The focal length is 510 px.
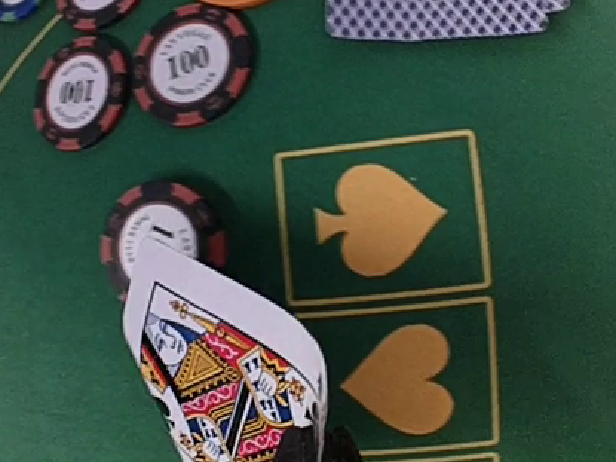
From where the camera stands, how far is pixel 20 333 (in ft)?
0.53

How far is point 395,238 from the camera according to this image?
134 millimetres

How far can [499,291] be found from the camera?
128 mm

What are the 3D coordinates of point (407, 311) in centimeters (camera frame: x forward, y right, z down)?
(13.3, 2.7, 2.2)

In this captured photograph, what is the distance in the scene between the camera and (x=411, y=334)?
0.13m

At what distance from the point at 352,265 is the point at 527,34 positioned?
0.08m

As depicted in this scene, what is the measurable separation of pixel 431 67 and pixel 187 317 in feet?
0.30

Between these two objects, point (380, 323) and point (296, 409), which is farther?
point (380, 323)

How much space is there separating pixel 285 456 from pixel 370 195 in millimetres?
75

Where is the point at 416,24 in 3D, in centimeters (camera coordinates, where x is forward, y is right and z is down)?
(13.0, 3.0, -5.7)

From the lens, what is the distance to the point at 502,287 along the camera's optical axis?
128 mm

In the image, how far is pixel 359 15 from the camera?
131 mm

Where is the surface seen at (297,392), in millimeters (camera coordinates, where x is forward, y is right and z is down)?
(98, -2, 32)

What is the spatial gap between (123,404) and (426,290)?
0.332 ft

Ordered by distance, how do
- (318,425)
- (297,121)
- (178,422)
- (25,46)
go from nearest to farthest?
(318,425)
(178,422)
(297,121)
(25,46)

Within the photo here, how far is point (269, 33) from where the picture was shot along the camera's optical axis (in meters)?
0.14

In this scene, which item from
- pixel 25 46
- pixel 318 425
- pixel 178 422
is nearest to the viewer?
pixel 318 425

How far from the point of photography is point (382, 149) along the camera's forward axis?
135 millimetres

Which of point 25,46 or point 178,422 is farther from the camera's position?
point 25,46

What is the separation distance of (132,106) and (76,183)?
0.03 meters

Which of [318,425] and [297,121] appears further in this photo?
[297,121]

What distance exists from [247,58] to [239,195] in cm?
4.0

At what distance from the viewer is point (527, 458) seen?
125mm
